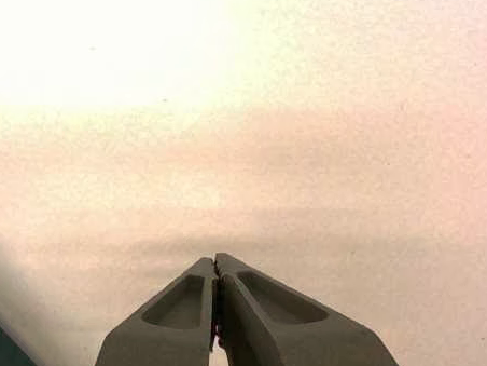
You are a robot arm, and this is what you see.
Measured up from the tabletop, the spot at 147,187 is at 0 millimeters.
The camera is 282 millimeters above the tabletop.
